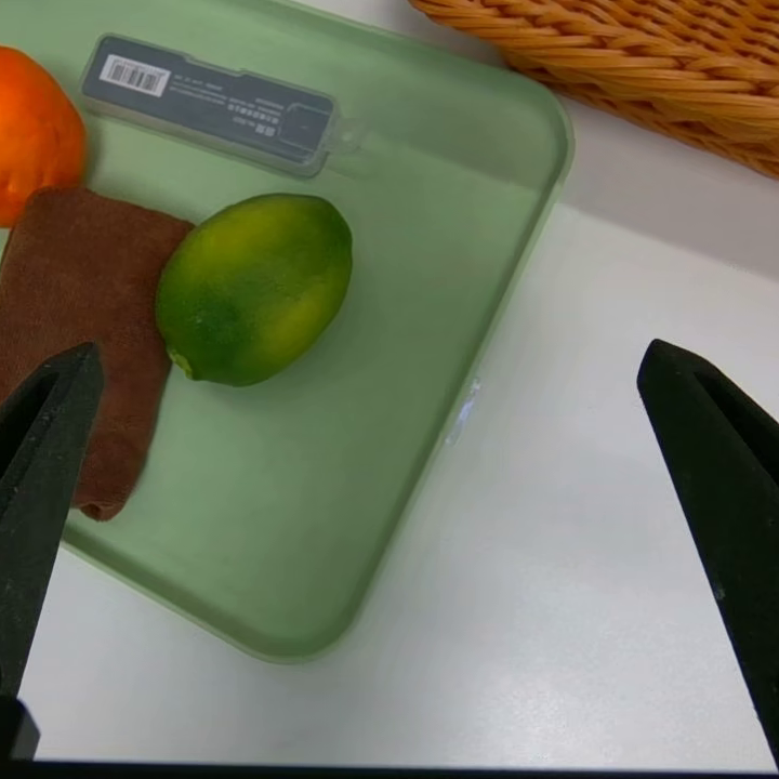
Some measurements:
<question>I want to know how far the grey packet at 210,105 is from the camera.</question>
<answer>32.1 centimetres</answer>
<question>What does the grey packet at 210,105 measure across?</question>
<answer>3.7 centimetres</answer>
